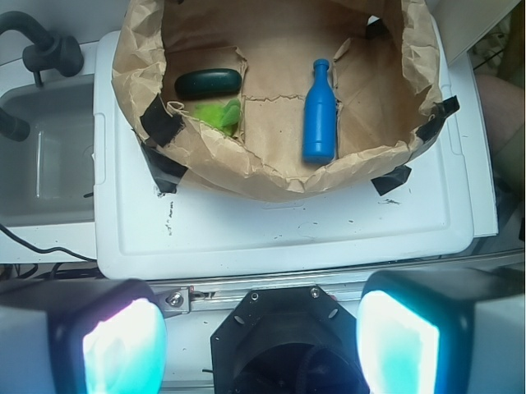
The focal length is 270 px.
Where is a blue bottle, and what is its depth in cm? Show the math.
Pixel: (319, 115)
Edge pixels: (304, 112), (336, 112)
Apparent size = 336 - 304 = 32 px
Real size ≈ 3.2 cm
Distance = focal length * real size / apparent size = 270 * 3.2 / 32 = 27.0 cm
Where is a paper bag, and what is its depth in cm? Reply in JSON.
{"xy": [246, 176], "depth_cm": 17.1}
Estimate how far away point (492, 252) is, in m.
0.28
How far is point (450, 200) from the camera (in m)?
0.28
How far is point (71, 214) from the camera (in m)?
0.31
